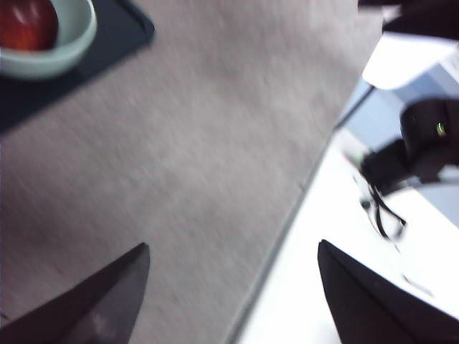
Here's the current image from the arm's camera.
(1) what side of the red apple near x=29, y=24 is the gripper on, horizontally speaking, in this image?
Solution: Right.
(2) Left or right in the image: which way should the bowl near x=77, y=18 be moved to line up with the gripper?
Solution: Right.
